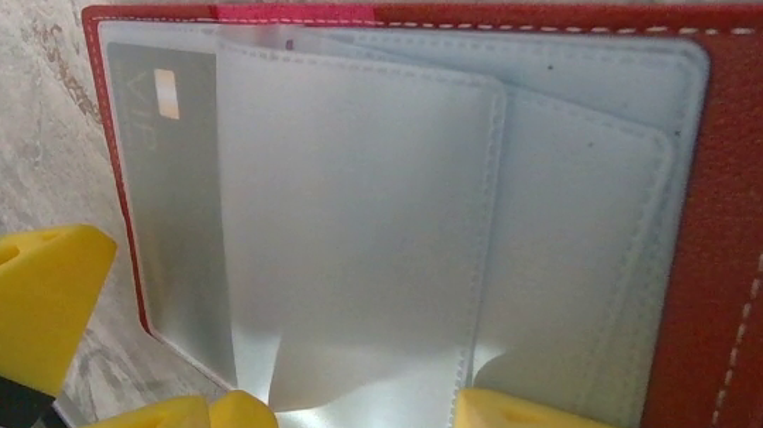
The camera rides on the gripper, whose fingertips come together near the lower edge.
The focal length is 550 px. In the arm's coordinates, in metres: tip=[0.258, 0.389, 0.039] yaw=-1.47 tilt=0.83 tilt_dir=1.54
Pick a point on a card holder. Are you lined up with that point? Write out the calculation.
Card holder: pixel (721, 225)
Where the gripper would land if lowered vertically: (397, 375)
Error right in the image ≈ 0.043 m
Error up in the image ≈ 0.041 m
Image right, in the arm's axes = (cos(yaw), sin(yaw)) = (cos(-1.47), sin(-1.47)) = (0.101, -0.995)
Image up, in the arm's axes = (-sin(yaw), cos(yaw)) = (0.995, 0.101)
Move = error right × image right + error up × image up = 0.043 × (0.101, -0.995) + 0.041 × (0.995, 0.101) = (0.045, -0.039) m
Goal = tip + move = (0.258, 0.389) + (0.045, -0.039) = (0.303, 0.350) m
Distance to move = √(0.045² + (-0.039)²) = 0.060 m
Lined up (within 0.02 m)? 0.060 ≥ 0.02, so no
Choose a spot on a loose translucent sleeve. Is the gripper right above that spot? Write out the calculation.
Loose translucent sleeve: pixel (362, 252)
Where the gripper would land if lowered vertically: (397, 375)
Error right in the image ≈ -0.008 m
Error up in the image ≈ 0.023 m
Image right, in the arm's axes = (cos(yaw), sin(yaw)) = (cos(-1.47), sin(-1.47)) = (0.101, -0.995)
Image up, in the arm's axes = (-sin(yaw), cos(yaw)) = (0.995, 0.101)
Move = error right × image right + error up × image up = -0.008 × (0.101, -0.995) + 0.023 × (0.995, 0.101) = (0.022, 0.010) m
Goal = tip + move = (0.258, 0.389) + (0.022, 0.010) = (0.280, 0.399) m
Distance to move = √(0.022² + 0.010²) = 0.024 m
Lined up (within 0.02 m)? 0.024 ≥ 0.02, so no
